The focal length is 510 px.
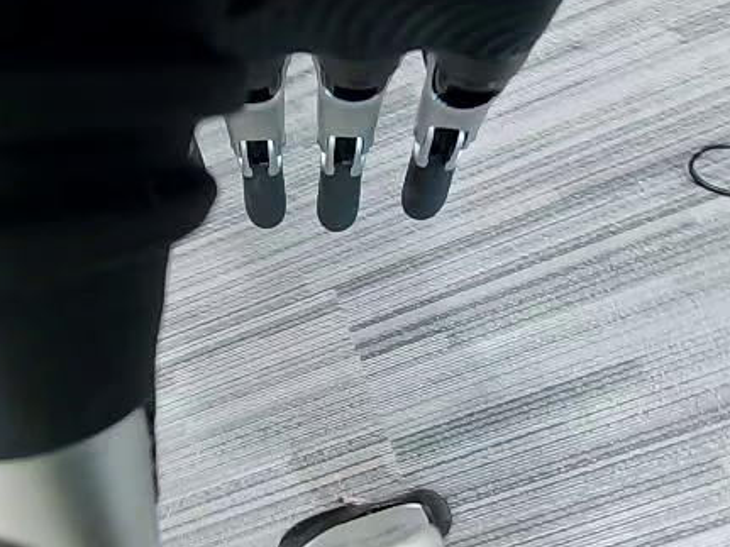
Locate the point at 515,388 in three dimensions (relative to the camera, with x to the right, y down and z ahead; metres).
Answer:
(0.156, 0.122, 0.559)

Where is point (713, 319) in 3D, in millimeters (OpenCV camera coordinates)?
(355, 50, 587)

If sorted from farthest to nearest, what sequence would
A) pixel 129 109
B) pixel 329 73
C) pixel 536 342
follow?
pixel 536 342, pixel 329 73, pixel 129 109

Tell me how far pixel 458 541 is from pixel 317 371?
0.724 feet

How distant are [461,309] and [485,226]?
10.1 cm

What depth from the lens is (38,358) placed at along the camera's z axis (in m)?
0.056

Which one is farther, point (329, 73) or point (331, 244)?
point (331, 244)

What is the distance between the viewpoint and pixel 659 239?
0.608 meters

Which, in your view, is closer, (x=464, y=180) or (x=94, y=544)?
(x=94, y=544)

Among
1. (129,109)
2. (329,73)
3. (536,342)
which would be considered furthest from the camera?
(536,342)

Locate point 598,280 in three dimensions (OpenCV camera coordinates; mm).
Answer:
(246, 10, 595)

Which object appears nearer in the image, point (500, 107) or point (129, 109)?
point (129, 109)

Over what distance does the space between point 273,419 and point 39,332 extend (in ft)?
1.678

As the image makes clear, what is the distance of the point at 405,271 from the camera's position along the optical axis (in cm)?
59.9

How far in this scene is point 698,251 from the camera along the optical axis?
606 mm

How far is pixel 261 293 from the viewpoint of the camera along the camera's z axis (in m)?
0.588

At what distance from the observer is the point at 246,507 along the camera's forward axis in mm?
508

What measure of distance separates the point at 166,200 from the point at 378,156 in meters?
0.599

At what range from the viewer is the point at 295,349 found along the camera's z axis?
1.858 feet

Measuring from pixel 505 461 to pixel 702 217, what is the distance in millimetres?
337

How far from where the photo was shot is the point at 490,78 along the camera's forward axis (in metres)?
0.125

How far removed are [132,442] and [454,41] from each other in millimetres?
77

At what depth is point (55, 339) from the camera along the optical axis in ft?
0.187
